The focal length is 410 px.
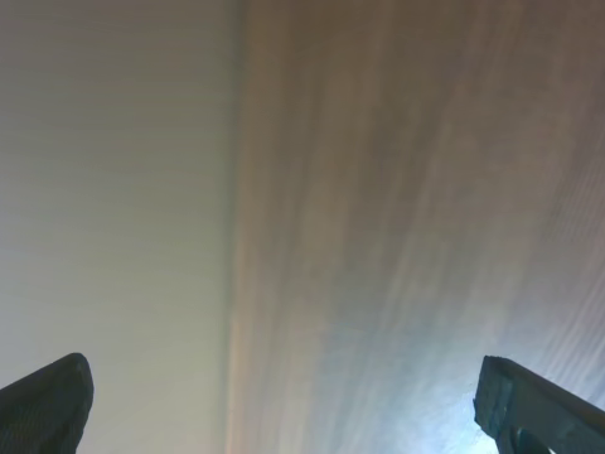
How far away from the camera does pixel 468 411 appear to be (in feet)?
0.966

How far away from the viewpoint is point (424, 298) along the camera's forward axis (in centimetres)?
30.7

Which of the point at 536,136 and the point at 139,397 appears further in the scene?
the point at 139,397

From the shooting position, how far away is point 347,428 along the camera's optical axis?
1.358 ft

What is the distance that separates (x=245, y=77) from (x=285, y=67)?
0.076 metres

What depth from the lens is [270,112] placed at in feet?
1.379

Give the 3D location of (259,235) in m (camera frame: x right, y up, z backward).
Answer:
(-0.051, -0.010, -0.482)

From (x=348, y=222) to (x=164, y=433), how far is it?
480 millimetres

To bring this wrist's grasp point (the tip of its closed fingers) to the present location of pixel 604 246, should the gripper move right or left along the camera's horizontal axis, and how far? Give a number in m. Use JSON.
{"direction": "right", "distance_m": 0.157}

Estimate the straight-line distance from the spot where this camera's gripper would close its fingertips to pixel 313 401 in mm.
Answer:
394

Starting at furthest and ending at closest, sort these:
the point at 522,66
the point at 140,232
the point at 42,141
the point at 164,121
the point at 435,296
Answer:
the point at 140,232
the point at 164,121
the point at 42,141
the point at 435,296
the point at 522,66

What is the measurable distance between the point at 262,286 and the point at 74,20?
330 mm

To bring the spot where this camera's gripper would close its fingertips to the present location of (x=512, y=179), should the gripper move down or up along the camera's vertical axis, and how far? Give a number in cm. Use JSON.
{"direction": "up", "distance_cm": 6.2}

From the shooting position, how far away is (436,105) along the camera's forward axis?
271 millimetres

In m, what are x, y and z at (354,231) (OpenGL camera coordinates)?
(0.045, -0.004, -0.354)

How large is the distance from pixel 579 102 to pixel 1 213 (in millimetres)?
449

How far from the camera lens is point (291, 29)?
1.214 ft

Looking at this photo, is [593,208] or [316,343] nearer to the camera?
[593,208]

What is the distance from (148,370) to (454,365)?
16.41 inches

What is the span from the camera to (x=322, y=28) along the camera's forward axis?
0.340 metres

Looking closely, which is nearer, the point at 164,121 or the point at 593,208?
the point at 593,208

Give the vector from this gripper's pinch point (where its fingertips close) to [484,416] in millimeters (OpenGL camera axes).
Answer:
(45, -9, 0)

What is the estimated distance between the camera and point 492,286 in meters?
0.263

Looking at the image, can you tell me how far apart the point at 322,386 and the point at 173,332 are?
228 mm

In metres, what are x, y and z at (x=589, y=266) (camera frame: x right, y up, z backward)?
(0.151, -0.021, -0.218)

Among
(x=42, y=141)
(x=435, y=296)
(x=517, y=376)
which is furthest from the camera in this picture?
(x=42, y=141)

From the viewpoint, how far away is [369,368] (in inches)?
14.55
